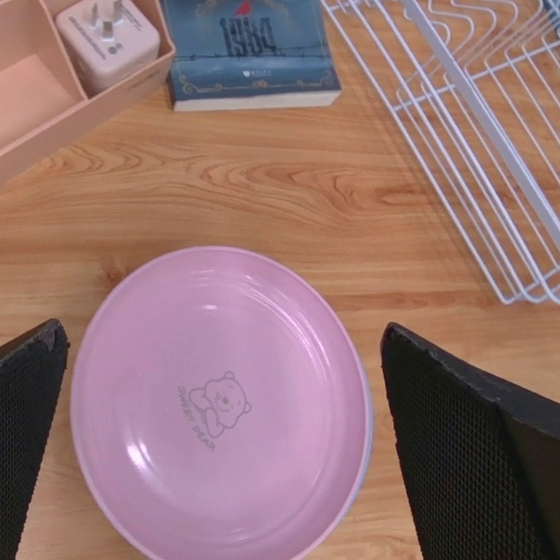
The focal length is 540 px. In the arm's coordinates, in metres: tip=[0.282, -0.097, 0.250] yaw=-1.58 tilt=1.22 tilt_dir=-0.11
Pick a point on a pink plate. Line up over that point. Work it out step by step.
Pink plate: pixel (223, 411)
Spot straight below the gripper: (138, 400)
Gap right in the picture ≈ 0.058 m
Gap up in the picture ≈ -0.004 m
Picture right, in the arm's axes = (cos(yaw), sin(yaw)) = (cos(-1.58), sin(-1.58)) = (-0.009, -1.000)
Picture up, in the arm's axes = (-sin(yaw), cos(yaw)) = (1.000, -0.009)
Move = gap right * picture right + gap up * picture up = 0.058 * (-0.009, -1.000) + (-0.004) * (1.000, -0.009) = (-0.005, -0.058) m
New position = tip + move = (0.282, -0.097) + (-0.005, -0.058) = (0.277, -0.155) m
Distance to move = sqrt((-0.005)^2 + (-0.058)^2) = 0.058 m
Already lined up (within 0.02 m)? 0.058 >= 0.02, so no
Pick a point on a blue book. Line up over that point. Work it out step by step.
Blue book: pixel (253, 62)
Spot straight below the gripper: (138, 400)
Gap right in the picture ≈ 0.079 m
Gap up in the picture ≈ 0.279 m
Picture right, in the arm's axes = (cos(yaw), sin(yaw)) = (cos(-1.58), sin(-1.58)) = (-0.009, -1.000)
Picture up, in the arm's axes = (-sin(yaw), cos(yaw)) = (1.000, -0.009)
Move = gap right * picture right + gap up * picture up = 0.079 * (-0.009, -1.000) + 0.279 * (1.000, -0.009) = (0.278, -0.082) m
New position = tip + move = (0.282, -0.097) + (0.278, -0.082) = (0.560, -0.179) m
Distance to move = sqrt(0.278^2 + (-0.082)^2) = 0.290 m
Already lined up (within 0.02 m)? 0.290 >= 0.02, so no
